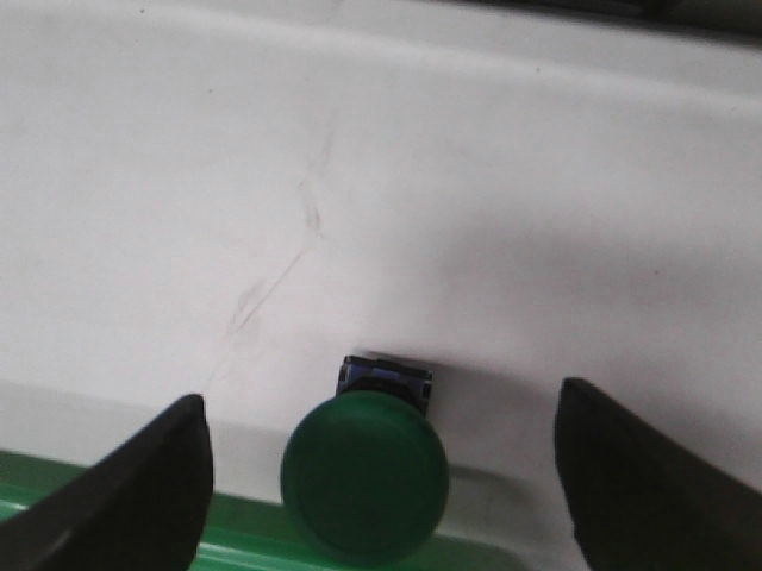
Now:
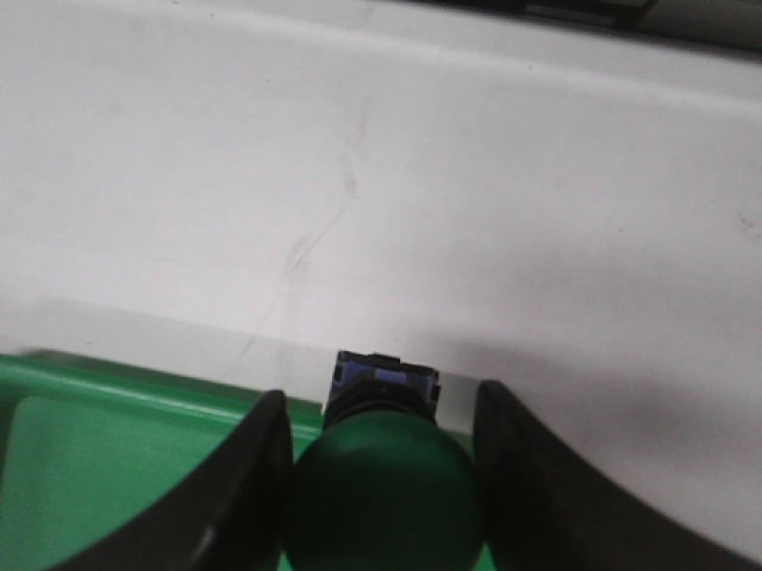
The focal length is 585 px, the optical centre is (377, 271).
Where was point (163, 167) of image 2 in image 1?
[79, 200]
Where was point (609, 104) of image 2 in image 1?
[640, 114]
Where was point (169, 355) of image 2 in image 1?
[82, 440]
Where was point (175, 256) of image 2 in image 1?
[92, 312]
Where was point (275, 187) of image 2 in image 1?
[218, 224]
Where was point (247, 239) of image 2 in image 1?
[182, 290]
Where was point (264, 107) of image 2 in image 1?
[205, 124]
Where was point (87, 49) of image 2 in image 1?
out of view
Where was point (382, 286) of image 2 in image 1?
[354, 348]
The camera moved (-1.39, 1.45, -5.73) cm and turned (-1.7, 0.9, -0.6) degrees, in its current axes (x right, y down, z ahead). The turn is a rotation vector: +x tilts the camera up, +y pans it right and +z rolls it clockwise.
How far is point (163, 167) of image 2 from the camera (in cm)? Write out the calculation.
Same point in image 1: (79, 200)
Lens distortion: small
Corrected for the turn = (79, 200) rotated by (1.7, -0.9, 0.6) degrees = (67, 178)
Disparity in x = 67 - 163 = -96 px
Pixels from centre = 67 - 377 = -310 px
Depth = (focal length × move right - pixels from centre × move ahead) / disparity = (585 × (-1.39) - (-310) × (-5.73)) / (-96) = (-813.15 - 1776.3) / (-96) = -2589.45 / (-96) = 27.0 cm
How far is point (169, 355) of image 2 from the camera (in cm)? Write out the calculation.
Same point in image 1: (82, 440)
Lens distortion: small
Corrected for the turn = (82, 440) rotated by (1.7, -0.9, 0.6) degrees = (71, 419)
Disparity in x = 71 - 169 = -98 px
Pixels from centre = 71 - 377 = -306 px
Depth = (focal length × move right - pixels from centre × move ahead) / disparity = (585 × (-1.39) - (-306) × (-5.73)) / (-98) = (-813.15 - 1753.38) / (-98) = -2566.53 / (-98) = 26.2 cm
